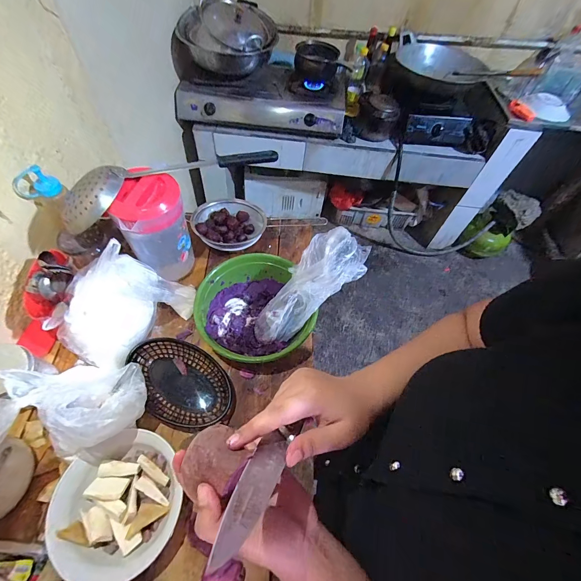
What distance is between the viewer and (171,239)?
0.62 meters

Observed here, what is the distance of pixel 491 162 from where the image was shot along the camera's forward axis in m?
1.41

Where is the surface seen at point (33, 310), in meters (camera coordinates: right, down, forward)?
(-0.471, 0.037, 0.561)

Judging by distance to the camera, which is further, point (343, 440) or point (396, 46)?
point (396, 46)

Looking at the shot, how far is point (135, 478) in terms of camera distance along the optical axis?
48.5cm

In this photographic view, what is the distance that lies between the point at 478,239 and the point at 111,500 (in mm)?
1945

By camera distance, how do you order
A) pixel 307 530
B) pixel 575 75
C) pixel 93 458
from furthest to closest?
pixel 575 75, pixel 93 458, pixel 307 530

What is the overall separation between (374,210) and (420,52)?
759 millimetres

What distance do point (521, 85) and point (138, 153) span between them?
1764 mm

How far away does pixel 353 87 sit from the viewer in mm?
1365

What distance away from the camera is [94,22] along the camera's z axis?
3.441ft

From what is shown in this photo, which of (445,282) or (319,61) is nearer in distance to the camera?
(319,61)

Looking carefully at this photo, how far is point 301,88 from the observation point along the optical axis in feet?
4.23

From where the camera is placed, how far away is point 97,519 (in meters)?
0.45

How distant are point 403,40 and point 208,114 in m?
0.94

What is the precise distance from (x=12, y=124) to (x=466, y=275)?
1.96m

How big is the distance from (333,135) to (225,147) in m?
0.47

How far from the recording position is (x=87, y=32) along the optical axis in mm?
1069

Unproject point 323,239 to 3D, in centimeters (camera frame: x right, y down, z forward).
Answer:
(6.8, -10.3, 61.9)

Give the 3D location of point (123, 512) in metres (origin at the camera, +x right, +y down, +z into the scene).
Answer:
(-0.247, 0.327, 0.452)

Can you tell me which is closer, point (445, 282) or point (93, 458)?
point (93, 458)

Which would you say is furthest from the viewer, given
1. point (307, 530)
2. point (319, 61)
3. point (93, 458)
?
point (319, 61)

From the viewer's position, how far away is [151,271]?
0.62 m
